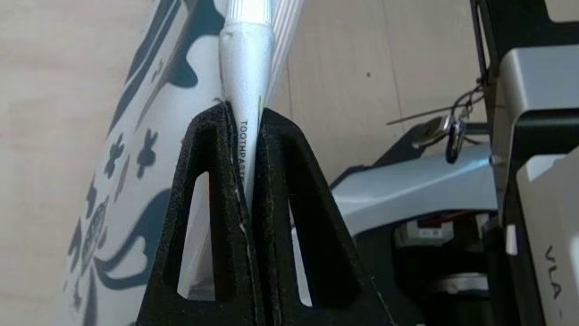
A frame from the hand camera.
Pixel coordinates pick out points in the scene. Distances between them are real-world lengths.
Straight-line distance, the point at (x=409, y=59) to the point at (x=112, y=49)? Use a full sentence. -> Measured in 3D, the distance from the point at (x=409, y=59) to the point at (x=112, y=49) is 93.8 cm.
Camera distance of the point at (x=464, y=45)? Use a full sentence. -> The estimated depth of the point at (x=464, y=45) from the camera is 117.4 cm.
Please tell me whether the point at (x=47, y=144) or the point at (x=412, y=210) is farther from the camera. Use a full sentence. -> Comparing the point at (x=47, y=144) with the point at (x=412, y=210), the object at greater depth is the point at (x=412, y=210).
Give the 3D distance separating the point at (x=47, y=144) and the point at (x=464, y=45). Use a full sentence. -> As the crow flies, the point at (x=47, y=144) to the point at (x=464, y=45) is 104.6 cm.
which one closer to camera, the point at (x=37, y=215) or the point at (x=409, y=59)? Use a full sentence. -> The nearer to the camera, of the point at (x=37, y=215) and the point at (x=409, y=59), is the point at (x=37, y=215).
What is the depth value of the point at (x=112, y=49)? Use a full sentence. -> The camera depth at the point at (x=112, y=49) is 26.9 cm.
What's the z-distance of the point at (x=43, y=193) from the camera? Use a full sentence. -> The distance between the lens and the point at (x=43, y=193) is 24.1 cm.
